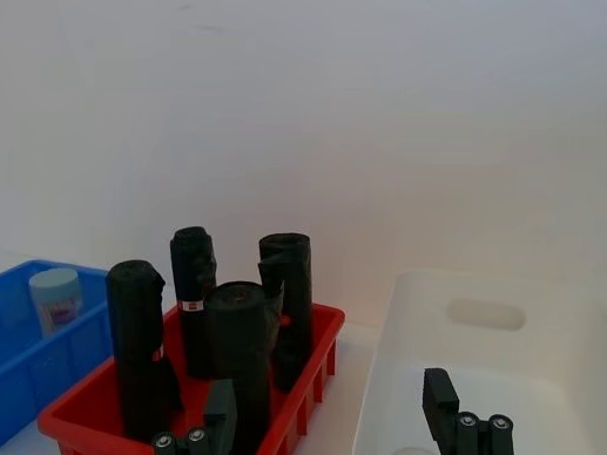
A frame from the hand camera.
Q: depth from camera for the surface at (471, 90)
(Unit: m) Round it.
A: 0.47 meters.
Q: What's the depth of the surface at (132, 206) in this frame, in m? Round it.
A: 0.68 meters.
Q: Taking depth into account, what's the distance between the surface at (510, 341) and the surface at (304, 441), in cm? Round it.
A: 24 centimeters.
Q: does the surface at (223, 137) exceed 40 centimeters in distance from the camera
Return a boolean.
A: True
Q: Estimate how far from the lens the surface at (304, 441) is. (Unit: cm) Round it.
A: 41 centimeters.
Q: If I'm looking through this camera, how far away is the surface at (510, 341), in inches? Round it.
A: 19 inches.
